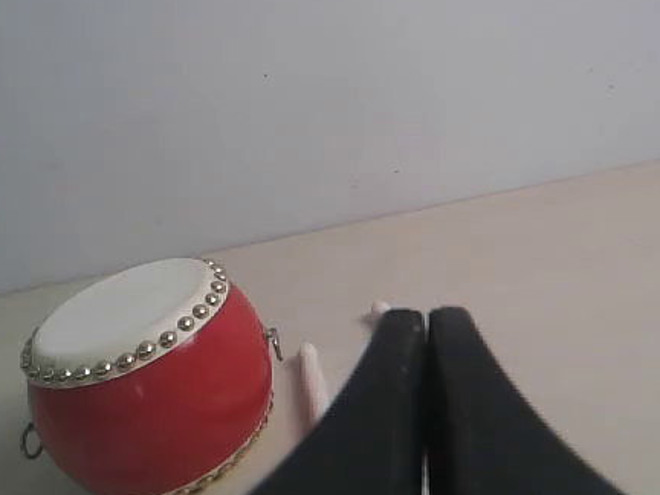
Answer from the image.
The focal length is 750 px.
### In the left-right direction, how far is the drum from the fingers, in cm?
I'd say 14.6 centimeters left.

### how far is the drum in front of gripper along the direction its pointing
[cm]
About 24.2 centimeters, forward only.

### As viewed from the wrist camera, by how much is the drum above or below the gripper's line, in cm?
Move 19.1 centimeters down.

